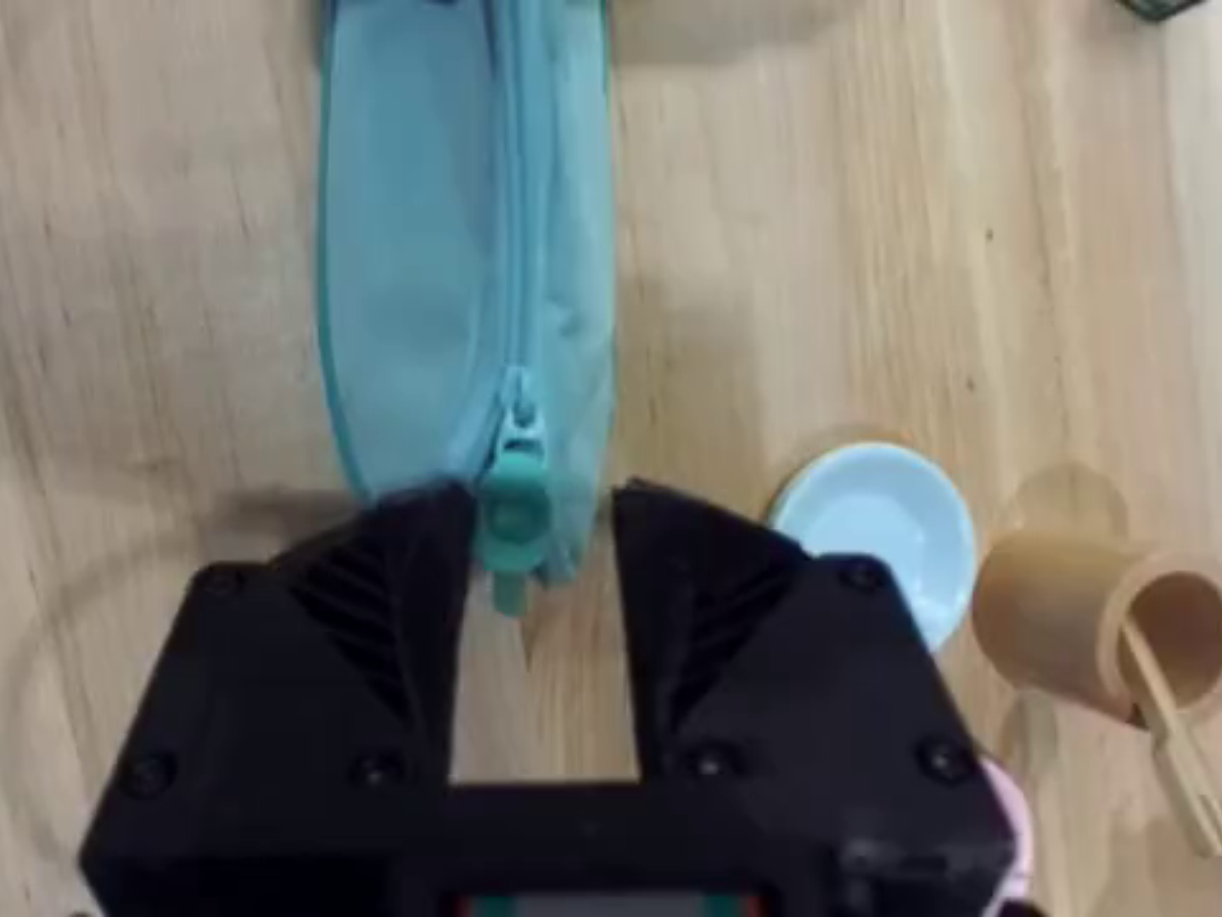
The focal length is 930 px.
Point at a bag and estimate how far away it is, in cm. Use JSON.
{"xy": [464, 263], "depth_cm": 21.0}
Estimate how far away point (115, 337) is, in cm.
27.3
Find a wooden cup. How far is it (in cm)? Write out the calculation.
Position in the image: (1065, 587)
Edges: (1094, 709), (1125, 543)
Size in pixels = sqrt((1125 - 1094)^2 + (709 - 543)^2) = 169 px
Physical size ≈ 5.3 cm
Distance from the camera = focal length * physical size / size in pixels = 930 * 5.3 / 169 = 29.2 cm
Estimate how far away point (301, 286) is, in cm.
28.3
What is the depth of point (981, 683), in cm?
34.0
